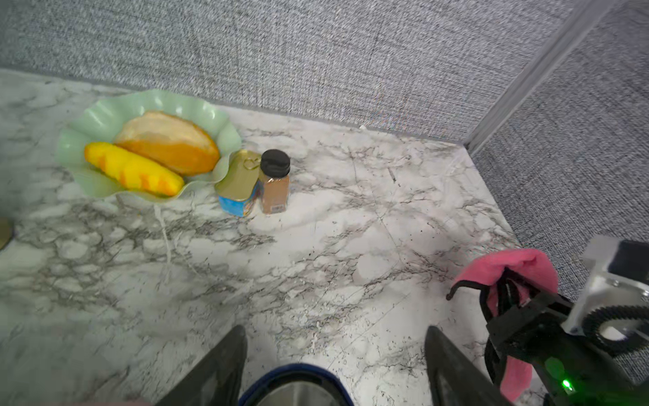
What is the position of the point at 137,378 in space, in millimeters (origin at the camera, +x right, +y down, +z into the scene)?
(-204, 178, 250)

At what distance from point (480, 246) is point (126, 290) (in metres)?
0.60

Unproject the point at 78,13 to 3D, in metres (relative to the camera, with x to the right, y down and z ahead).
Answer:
(-0.437, -0.316, 0.426)

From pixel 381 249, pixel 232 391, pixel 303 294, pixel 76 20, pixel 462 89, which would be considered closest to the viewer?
pixel 232 391

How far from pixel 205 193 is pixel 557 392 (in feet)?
1.57

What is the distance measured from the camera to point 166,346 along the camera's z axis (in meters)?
0.27

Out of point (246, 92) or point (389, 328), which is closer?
point (389, 328)

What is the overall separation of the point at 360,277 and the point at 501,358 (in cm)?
19.3

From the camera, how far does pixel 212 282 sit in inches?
12.49

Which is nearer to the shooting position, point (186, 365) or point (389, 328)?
point (186, 365)

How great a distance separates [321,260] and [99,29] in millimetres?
578

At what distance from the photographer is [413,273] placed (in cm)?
39.7

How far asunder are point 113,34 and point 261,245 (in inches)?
19.04

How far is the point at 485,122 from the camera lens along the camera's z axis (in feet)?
2.17

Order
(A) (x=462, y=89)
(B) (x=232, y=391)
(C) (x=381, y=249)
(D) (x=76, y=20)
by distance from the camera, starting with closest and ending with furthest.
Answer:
(B) (x=232, y=391), (C) (x=381, y=249), (D) (x=76, y=20), (A) (x=462, y=89)

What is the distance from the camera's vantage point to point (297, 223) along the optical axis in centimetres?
39.5

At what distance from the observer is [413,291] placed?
37.9cm

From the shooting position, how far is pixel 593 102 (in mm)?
456

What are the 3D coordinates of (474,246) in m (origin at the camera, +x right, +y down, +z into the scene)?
(0.313, 0.085, 0.464)

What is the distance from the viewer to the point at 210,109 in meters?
0.42

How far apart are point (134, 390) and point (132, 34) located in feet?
1.84

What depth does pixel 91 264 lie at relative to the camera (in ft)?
0.98
